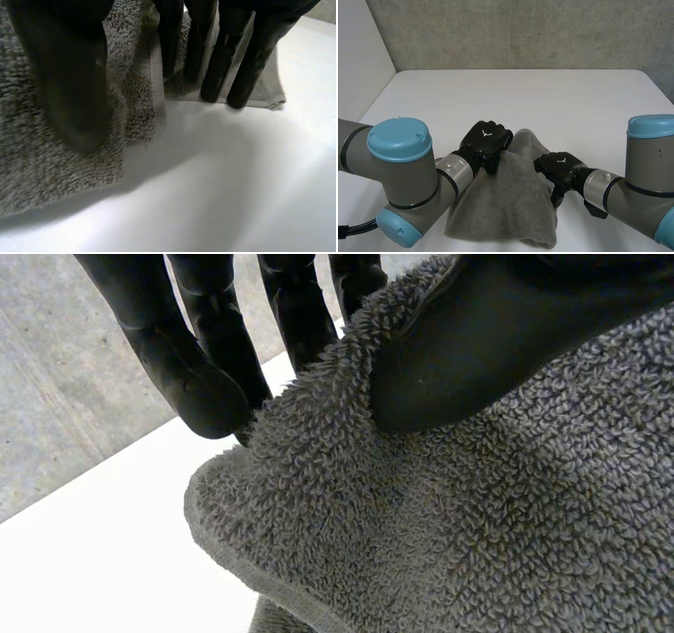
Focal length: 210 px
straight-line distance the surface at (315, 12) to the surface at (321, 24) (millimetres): 77
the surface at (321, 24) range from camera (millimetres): 528
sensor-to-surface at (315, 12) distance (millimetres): 577
